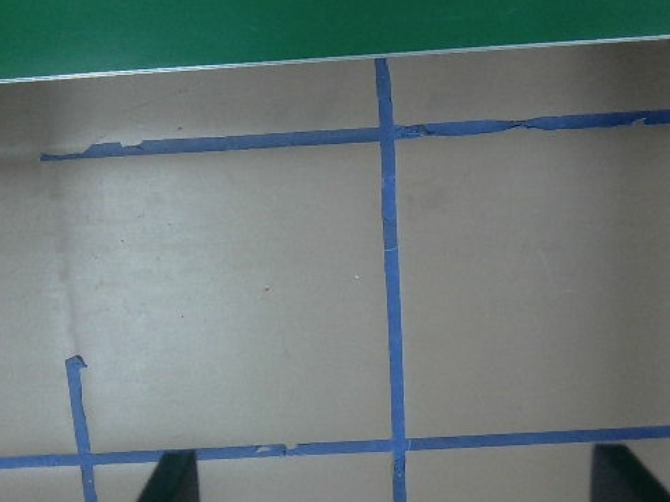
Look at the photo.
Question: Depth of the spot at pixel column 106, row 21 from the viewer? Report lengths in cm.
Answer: ~37.2 cm.

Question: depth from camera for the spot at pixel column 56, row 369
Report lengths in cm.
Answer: ~50.1 cm.

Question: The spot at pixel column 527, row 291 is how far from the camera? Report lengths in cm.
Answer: ~47.8 cm.

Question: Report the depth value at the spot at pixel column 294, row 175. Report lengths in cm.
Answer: ~46.4 cm.

